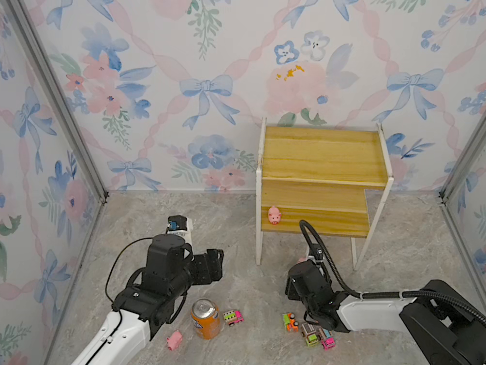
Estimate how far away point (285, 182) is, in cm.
80.1
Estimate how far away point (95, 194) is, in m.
1.233
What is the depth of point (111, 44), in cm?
88.9
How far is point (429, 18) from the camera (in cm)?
84.7
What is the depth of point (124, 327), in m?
0.534
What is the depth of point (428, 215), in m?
1.173
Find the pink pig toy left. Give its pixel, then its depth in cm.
(176, 338), 89.1 cm
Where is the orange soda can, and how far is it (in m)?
(205, 317), 0.834 m
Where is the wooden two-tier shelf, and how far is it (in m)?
(315, 180), 0.798 m
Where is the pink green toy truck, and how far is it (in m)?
(234, 316), 0.918 m
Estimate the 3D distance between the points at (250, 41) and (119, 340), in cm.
75.4
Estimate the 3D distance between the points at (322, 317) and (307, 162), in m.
0.348
